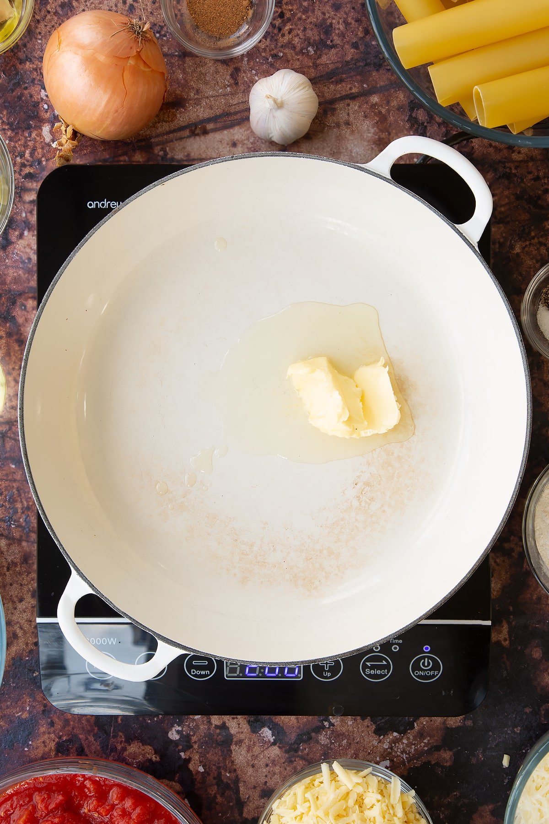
Width across the pan rim, please. Give it in millimeters. A rough figure will do. Just the number.

299

width of the brown onion in millimeters? A rough figure will do. Just the number.

76

What would you say the width of the white pan is in millimeters? A rough figure will do. Just the number.

317

For this image, determine the depth of the black glass cooktop at (230,686). Give it in millimeters. A rough figure will do. Just the number.

453

